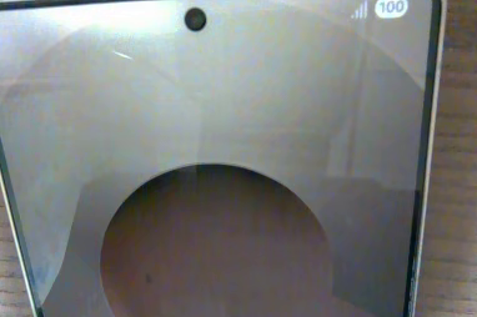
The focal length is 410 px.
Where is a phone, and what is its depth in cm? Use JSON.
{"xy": [211, 119], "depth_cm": 7.2}
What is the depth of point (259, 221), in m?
0.080
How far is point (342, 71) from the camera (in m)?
0.069
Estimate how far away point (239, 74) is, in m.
0.069
